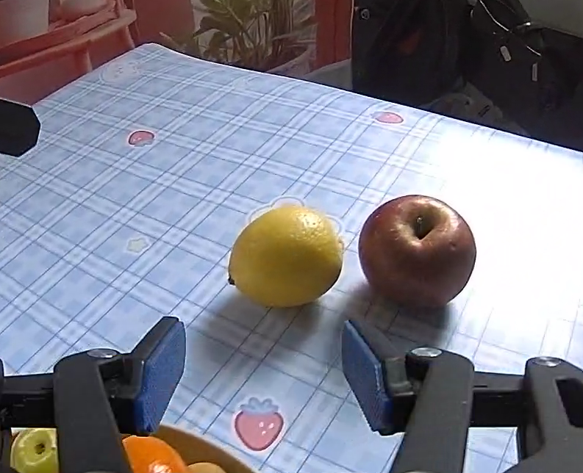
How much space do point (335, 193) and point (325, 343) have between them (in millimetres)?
136

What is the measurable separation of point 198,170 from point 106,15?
617 millimetres

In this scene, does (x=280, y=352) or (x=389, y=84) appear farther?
(x=389, y=84)

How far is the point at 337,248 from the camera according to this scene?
0.990 feet

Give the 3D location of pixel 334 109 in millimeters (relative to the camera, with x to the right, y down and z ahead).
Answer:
(40, -117, 497)

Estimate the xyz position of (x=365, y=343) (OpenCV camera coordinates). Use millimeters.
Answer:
(16, 23, 117)

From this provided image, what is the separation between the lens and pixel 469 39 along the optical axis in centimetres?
107.9

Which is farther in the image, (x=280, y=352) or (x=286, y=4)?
(x=286, y=4)

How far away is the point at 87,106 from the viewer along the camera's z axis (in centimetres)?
53.9

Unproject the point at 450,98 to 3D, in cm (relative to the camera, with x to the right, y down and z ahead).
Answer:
(38.2, -32.3, 124.7)

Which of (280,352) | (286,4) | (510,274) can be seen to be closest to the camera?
(280,352)

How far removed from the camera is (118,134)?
48.8cm

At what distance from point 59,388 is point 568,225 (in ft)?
1.191

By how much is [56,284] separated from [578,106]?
922 millimetres

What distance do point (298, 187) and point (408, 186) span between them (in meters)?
0.082

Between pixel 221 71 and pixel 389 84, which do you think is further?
pixel 389 84

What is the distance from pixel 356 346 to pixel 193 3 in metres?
0.982

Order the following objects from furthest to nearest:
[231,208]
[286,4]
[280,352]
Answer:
[286,4] → [231,208] → [280,352]

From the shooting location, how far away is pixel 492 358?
28.2 centimetres

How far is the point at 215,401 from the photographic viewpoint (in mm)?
276

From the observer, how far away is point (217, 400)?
0.277 metres

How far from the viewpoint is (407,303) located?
0.298 meters

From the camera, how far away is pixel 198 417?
0.884 feet
